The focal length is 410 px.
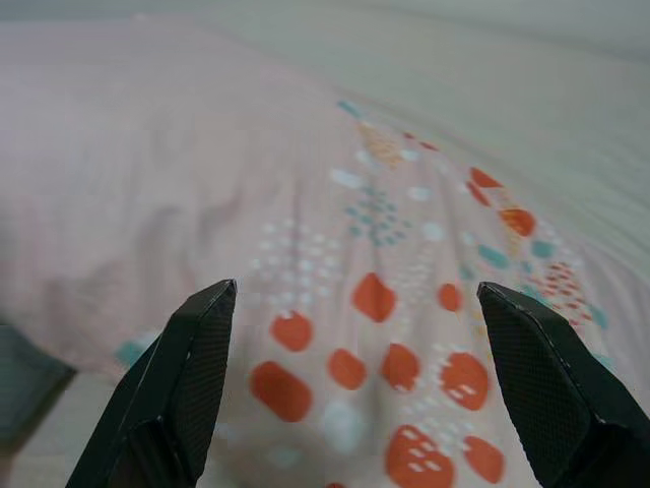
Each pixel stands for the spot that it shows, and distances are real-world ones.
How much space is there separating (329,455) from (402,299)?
102 millimetres

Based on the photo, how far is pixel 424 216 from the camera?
1.054 feet

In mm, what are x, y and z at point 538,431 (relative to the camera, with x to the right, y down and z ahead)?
(42, 38, 82)

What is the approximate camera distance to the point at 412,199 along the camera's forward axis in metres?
0.330

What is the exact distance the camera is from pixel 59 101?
22.4cm

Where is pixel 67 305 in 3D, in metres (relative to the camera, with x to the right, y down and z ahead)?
(-0.142, 0.036, 0.227)

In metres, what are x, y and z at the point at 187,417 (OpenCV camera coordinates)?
(-0.025, 0.032, 0.074)

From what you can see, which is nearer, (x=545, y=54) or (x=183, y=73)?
(x=183, y=73)

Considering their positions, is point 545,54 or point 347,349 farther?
point 545,54

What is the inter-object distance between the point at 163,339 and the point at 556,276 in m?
0.340

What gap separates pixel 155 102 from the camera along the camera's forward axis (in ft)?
0.827

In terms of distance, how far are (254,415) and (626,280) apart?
0.380m

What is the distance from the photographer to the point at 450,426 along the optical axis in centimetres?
24.8

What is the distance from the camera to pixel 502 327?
101 mm

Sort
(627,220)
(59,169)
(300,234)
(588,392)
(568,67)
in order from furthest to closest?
(568,67), (627,220), (300,234), (59,169), (588,392)

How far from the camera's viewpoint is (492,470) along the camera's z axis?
0.245 metres

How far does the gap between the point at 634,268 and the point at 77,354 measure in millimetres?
608

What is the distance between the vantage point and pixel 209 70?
307mm

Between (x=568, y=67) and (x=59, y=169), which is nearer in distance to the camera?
(x=59, y=169)

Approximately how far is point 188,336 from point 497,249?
30.4 cm

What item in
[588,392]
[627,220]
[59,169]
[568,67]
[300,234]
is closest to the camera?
[588,392]

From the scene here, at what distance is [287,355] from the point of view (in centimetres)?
23.9

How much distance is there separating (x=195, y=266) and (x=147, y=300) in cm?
3.2
